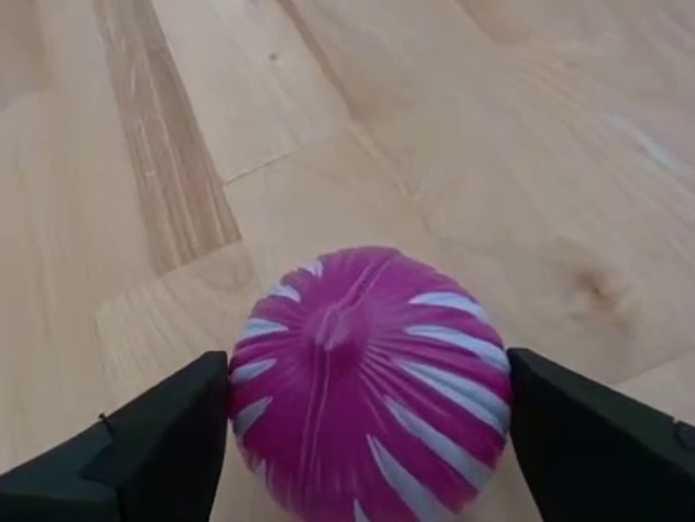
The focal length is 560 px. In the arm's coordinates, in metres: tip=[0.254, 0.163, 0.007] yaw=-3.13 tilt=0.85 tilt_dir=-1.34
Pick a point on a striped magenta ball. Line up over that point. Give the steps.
Striped magenta ball: at (372, 384)
Going straight down, the gripper lands at: (365, 372)
Error right in the image ≈ 0.004 m
Error up in the image ≈ -0.008 m
Image right, in the arm's axes = (cos(yaw), sin(yaw)) = (cos(-3.13), sin(-3.13)) = (-1.000, -0.012)
Image up, in the arm's axes = (-sin(yaw), cos(yaw)) = (0.012, -1.000)
Move = error right × image right + error up × image up = 0.004 × (-1.000, -0.012) + (-0.008) × (0.012, -1.000) = (-0.004, 0.008) m
Goal = tip + move = (0.254, 0.163) + (-0.004, 0.008) = (0.250, 0.171) m
Distance to move = √((-0.004)² + 0.008²) = 0.009 m
Lined up already (within 0.02 m)? 0.009 < 0.02, so yes
